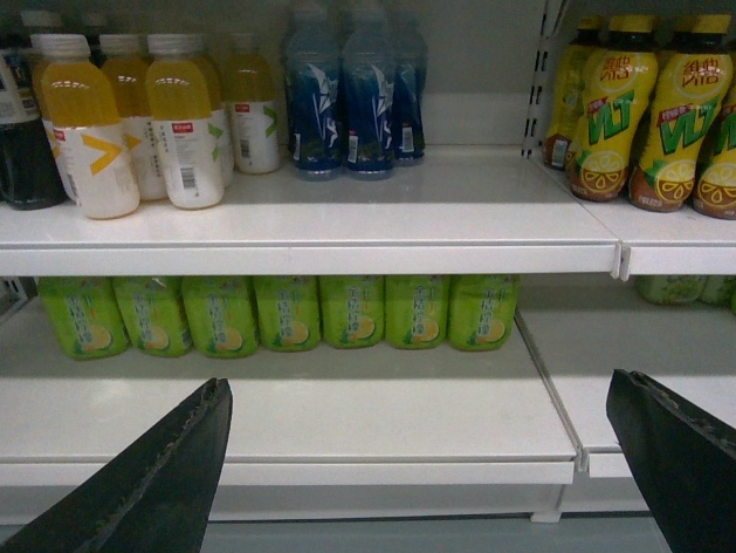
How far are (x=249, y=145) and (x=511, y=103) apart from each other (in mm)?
416

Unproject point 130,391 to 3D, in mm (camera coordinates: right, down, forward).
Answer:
(-340, 165, 668)

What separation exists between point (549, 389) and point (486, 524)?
8.56 inches

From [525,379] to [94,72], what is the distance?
65.9 cm

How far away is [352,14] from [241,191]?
0.27 metres

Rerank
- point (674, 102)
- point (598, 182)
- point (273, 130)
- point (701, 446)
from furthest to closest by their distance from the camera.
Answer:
1. point (273, 130)
2. point (598, 182)
3. point (674, 102)
4. point (701, 446)

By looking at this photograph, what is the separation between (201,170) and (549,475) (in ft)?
1.83

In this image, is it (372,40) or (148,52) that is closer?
(148,52)

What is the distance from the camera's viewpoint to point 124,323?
2.319 feet

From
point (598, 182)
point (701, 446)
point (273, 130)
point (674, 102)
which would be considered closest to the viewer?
point (701, 446)

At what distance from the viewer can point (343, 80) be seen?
0.62 meters

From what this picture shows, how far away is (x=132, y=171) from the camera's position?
21.34 inches

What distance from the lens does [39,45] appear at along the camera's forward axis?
1.657ft

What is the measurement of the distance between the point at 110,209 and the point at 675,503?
1.892 feet

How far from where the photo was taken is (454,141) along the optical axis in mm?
776

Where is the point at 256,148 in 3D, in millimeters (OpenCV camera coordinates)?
(-158, -182, 668)

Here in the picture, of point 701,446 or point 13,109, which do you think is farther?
point 13,109

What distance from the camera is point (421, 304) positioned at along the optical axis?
27.17 inches

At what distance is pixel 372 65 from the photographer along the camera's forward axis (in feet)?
1.97

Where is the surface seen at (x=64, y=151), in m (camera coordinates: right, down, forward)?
(-0.319, -0.131, 0.495)

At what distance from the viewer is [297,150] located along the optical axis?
64.9 cm

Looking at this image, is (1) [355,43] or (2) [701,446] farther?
(1) [355,43]

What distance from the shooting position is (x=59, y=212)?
0.56 m
